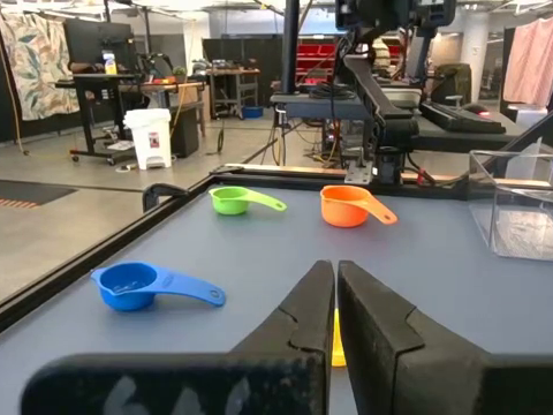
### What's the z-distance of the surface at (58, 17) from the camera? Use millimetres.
Somewhere near 5263 mm.

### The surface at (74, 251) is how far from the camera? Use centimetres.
It's 241.1 cm away.

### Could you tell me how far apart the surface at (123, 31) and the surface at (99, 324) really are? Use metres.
roughly 4.648 m

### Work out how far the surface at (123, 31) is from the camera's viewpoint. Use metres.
Looks like 4.261 m.

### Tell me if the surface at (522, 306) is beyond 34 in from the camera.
no

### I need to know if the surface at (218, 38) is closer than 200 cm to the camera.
no

